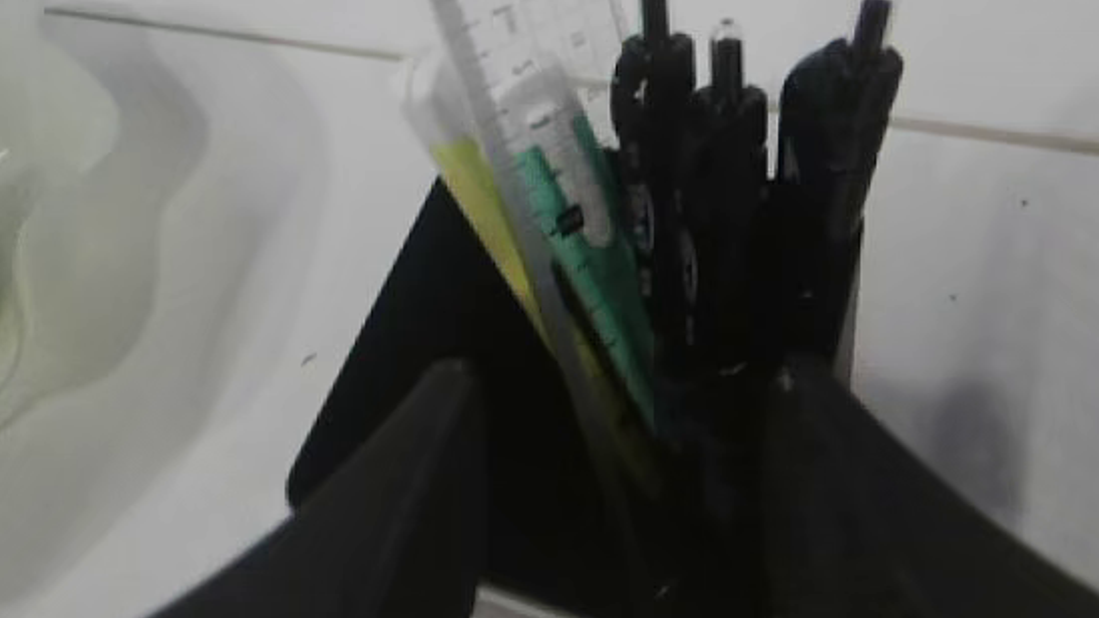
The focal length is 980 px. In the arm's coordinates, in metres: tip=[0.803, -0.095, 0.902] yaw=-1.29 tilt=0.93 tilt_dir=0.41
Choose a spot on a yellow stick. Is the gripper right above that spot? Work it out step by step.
Yellow stick: pixel (484, 187)
Going straight down, the gripper lands at: (706, 538)
Error right in the picture ≈ -0.025 m
Error up in the picture ≈ 0.042 m
Picture right, in the arm's axes = (cos(yaw), sin(yaw)) = (cos(-1.29), sin(-1.29)) = (0.277, -0.961)
Picture up, in the arm's axes = (-sin(yaw), cos(yaw)) = (0.961, 0.277)
Move = error right × picture right + error up × picture up = -0.025 × (0.277, -0.961) + 0.042 × (0.961, 0.277) = (0.033, 0.036) m
New position = tip + move = (0.803, -0.095) + (0.033, 0.036) = (0.836, -0.059) m
Distance to move = √(0.033² + 0.036²) = 0.049 m
Lined up (within 0.02 m)? 0.049 ≥ 0.02, so no
